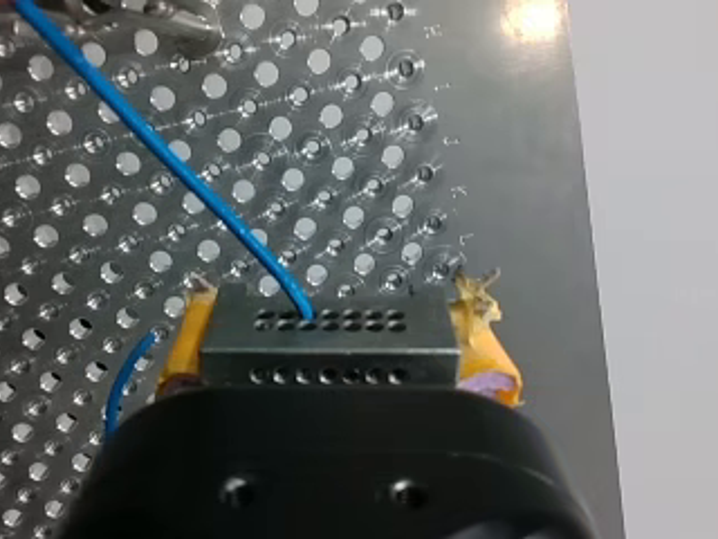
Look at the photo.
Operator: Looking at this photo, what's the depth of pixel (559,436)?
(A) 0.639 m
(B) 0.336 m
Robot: (B)
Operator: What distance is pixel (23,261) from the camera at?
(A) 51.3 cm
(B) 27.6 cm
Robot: (B)
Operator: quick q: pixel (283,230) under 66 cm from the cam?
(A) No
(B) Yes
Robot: (B)
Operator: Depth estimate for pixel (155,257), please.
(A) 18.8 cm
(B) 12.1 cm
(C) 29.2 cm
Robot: (C)
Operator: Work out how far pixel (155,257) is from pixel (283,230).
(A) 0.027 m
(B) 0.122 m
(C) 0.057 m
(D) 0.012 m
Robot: (C)
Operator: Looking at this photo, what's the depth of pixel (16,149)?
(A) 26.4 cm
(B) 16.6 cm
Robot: (A)
